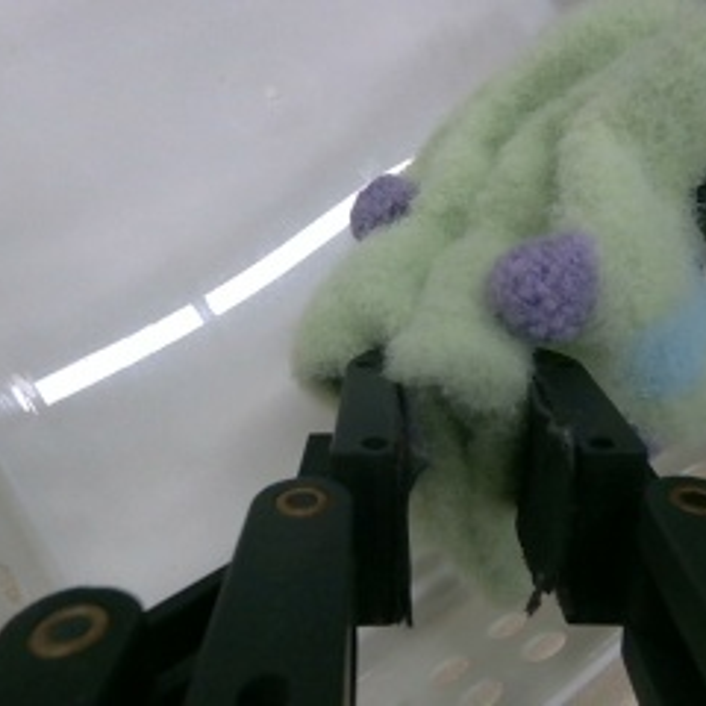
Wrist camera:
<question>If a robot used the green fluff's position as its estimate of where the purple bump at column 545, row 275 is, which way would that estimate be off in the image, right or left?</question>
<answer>right</answer>
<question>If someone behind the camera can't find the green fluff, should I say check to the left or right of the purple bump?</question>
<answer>right</answer>
